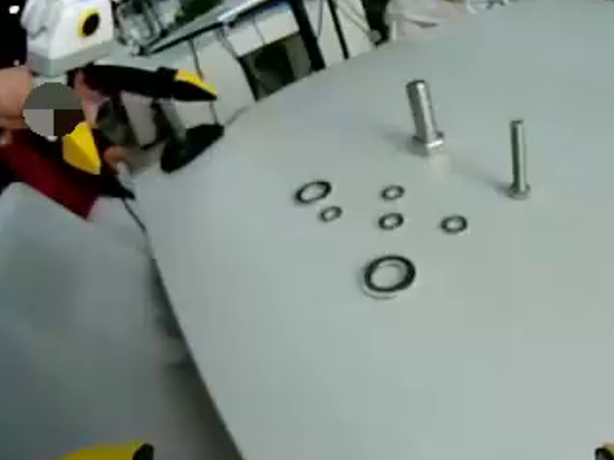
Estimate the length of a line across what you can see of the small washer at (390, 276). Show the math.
Actual size ≈ 3.3 cm
Endpoints: (363, 276), (415, 276)
Apparent size = 415 - 363 = 52 px
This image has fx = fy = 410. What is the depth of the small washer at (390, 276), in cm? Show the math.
Depth = focal length × actual size / apparent size = 410 × 3.3 / 52 = 26.0 cm
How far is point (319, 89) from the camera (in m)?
0.579
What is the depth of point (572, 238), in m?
0.234
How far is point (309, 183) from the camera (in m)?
0.371
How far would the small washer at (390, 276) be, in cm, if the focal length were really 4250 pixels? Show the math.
Depth = focal length × actual size / apparent size = 4250 × 3.3 / 52 = 269.7 cm
